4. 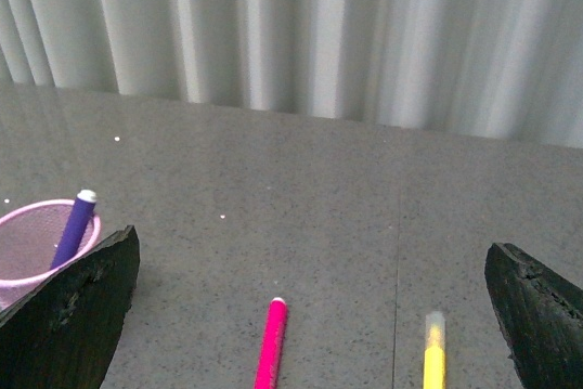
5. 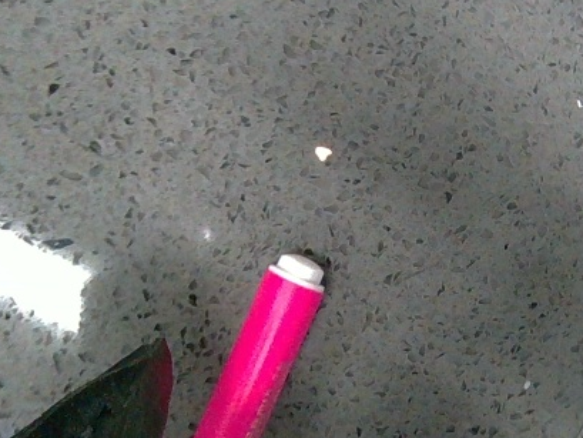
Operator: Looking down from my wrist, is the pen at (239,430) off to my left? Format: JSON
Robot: {"value": true}
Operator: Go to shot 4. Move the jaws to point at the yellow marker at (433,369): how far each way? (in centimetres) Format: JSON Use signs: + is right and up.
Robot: {"right_cm": 10.7, "up_cm": -23.0}
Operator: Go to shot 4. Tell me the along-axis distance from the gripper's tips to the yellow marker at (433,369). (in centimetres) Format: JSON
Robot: {"value_cm": 12.0}
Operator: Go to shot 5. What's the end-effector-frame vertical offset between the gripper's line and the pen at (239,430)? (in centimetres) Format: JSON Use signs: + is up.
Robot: {"up_cm": -3.3}
